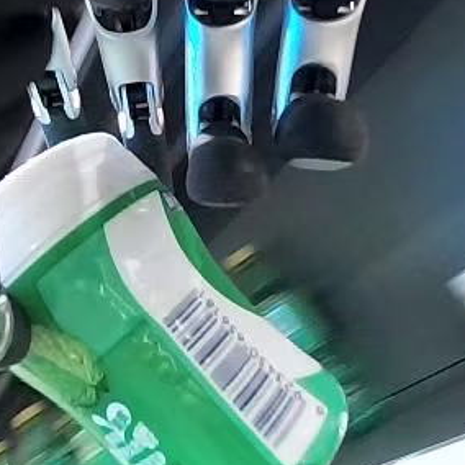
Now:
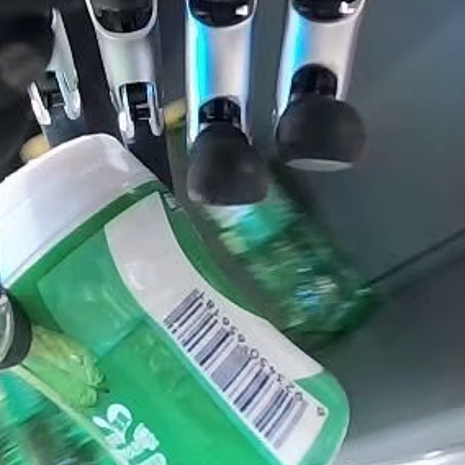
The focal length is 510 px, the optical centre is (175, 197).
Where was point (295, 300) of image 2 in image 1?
hidden
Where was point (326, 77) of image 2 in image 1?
on the gripper
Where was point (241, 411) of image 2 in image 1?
moved
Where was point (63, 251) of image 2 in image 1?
moved
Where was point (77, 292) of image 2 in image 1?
moved
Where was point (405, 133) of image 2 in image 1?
[420, 261]
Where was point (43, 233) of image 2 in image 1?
moved
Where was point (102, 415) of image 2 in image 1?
moved
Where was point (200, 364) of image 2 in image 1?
moved
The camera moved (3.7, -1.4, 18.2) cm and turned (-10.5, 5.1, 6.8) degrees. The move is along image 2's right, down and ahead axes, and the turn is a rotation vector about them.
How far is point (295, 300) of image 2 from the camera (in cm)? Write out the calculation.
In image 1: hidden, so can't triangulate
Estimated depth ~ 43.8 cm
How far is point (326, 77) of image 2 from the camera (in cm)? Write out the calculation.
In image 1: it moves with the camera, so can't triangulate
Estimated depth ~ 12.3 cm
